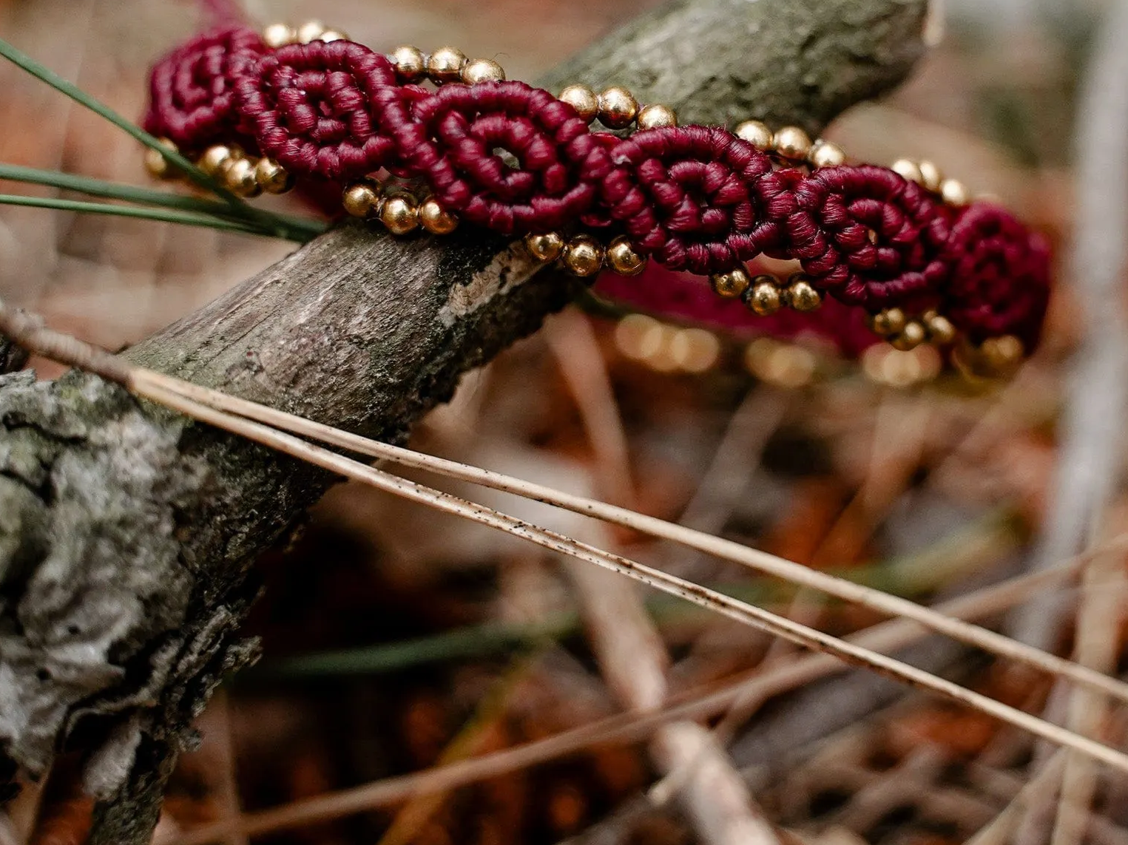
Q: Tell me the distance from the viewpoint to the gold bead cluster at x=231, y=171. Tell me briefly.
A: 127 mm.
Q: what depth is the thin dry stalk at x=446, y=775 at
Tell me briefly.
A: Around 131 mm.
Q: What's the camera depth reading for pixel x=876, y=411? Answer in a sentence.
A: It's 165 mm away.
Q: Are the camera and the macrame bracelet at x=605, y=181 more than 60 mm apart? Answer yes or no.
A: Yes
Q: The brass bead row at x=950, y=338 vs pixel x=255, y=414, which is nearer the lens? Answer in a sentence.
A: Pixel x=255, y=414 is nearer.
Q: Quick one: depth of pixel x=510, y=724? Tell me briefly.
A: Roughly 140 mm.
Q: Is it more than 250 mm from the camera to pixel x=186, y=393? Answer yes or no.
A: No
